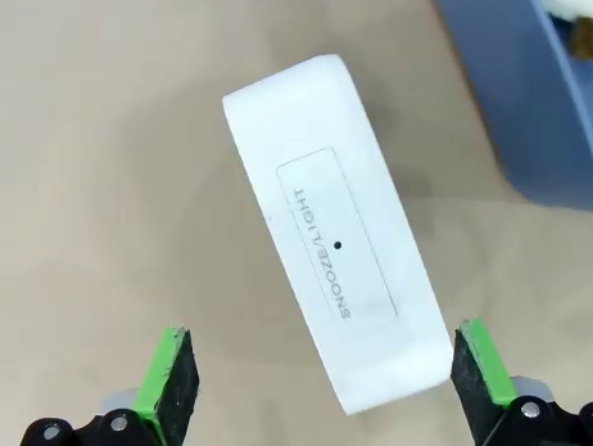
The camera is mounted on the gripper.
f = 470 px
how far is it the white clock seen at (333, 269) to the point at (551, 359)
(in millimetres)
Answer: Approx. 166 mm.
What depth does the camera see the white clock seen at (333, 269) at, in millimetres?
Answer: Approx. 159 mm.
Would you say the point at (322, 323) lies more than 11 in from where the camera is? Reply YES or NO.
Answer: NO.
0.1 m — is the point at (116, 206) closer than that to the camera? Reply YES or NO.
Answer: NO.
